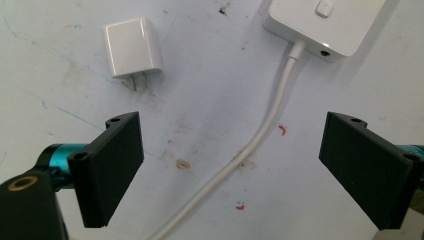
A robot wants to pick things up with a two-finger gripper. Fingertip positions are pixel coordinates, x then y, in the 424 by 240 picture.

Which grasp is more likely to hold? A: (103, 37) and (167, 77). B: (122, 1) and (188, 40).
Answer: A

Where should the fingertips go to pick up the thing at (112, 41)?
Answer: [[121, 15], [139, 90]]

